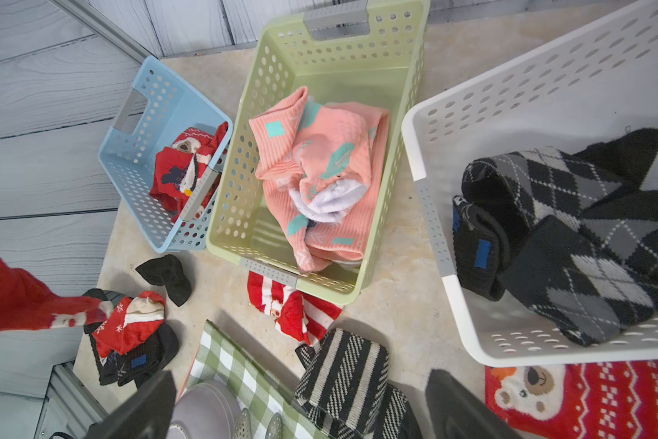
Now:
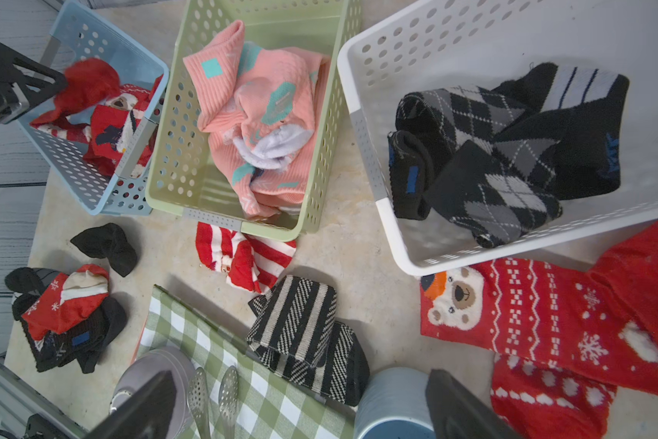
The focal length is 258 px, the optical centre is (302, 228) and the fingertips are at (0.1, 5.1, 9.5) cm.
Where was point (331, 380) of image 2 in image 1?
out of view
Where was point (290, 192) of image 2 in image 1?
[345, 250]
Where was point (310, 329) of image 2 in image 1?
[362, 393]
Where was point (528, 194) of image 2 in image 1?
[627, 283]
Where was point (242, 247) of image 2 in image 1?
[294, 298]
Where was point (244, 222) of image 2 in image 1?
[300, 278]
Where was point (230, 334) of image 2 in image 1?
[276, 380]
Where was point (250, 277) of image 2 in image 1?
[300, 328]
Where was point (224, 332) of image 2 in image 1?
[270, 377]
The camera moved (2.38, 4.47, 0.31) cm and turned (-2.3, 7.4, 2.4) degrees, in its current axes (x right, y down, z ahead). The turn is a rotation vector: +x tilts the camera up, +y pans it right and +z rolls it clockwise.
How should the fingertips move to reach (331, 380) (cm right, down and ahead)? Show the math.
Match in image 1: out of view, so can't triangulate
Depth ~ 29.0 cm
Right of the camera ~ 3.2 cm
Down from the camera ~ 15.9 cm
From the fingertips = (right, down, depth) - fingertips = (3.2, 15.9, 29.0) - (0.1, 5.1, 9.5) = (3.1, 10.8, 19.5) cm
Is that point where the fingertips would close? no
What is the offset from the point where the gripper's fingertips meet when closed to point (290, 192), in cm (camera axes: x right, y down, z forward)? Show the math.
Match in image 1: (345, 250)
Lens distortion: small, but non-square pixels can throw off triangulation
Depth ~ 27.2 cm
Right of the camera ~ -1.3 cm
Down from the camera ~ -3.5 cm
From the fingertips = (right, down, depth) - fingertips = (-1.3, -3.5, 27.2) - (0.1, 5.1, 9.5) = (-1.4, -8.6, 17.7) cm
Is that point where the fingertips would close? no
